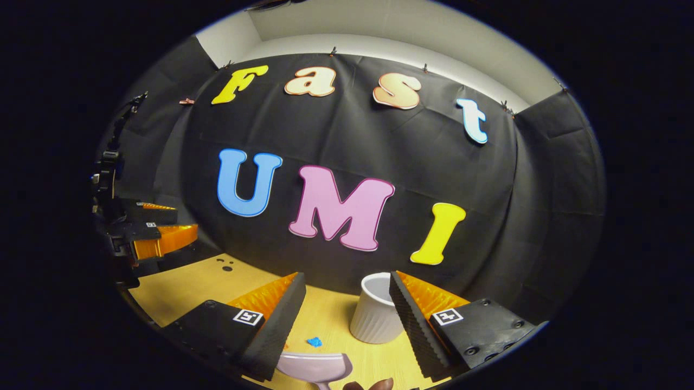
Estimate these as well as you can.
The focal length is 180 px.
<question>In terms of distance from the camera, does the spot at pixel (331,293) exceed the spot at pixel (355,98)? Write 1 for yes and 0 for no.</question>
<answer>1</answer>
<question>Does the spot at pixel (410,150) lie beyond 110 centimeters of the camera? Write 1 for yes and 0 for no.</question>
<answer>0</answer>
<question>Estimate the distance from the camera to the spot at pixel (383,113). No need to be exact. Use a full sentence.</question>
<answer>From the viewpoint of this photo, the spot at pixel (383,113) is 58 centimeters away.</answer>
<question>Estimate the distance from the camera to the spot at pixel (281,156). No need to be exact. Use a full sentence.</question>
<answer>From the lens, the spot at pixel (281,156) is about 62 centimeters away.</answer>
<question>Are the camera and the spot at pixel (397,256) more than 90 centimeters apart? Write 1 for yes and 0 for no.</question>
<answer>0</answer>
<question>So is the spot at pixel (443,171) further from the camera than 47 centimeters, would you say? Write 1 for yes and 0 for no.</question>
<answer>1</answer>
